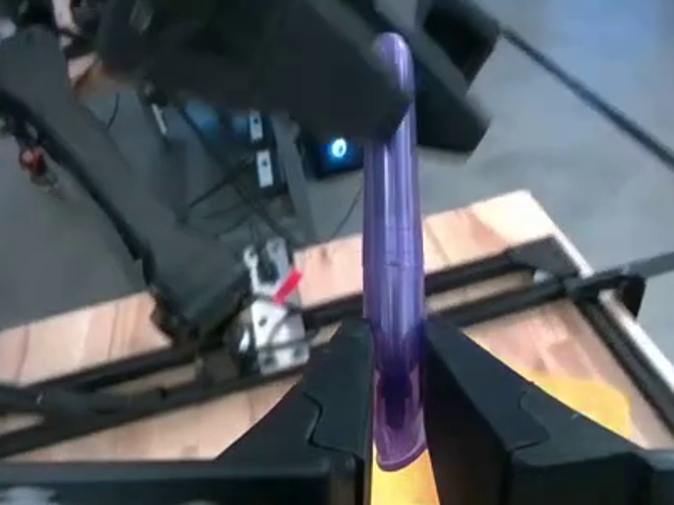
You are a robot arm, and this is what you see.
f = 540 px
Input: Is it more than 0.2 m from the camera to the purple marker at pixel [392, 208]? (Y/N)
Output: N
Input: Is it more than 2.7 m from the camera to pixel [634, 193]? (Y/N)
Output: N
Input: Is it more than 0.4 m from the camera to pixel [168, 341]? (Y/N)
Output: Y
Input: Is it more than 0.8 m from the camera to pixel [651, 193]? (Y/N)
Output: Y
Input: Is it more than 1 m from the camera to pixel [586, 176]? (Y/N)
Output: Y
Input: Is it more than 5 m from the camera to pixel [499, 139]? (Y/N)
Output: N
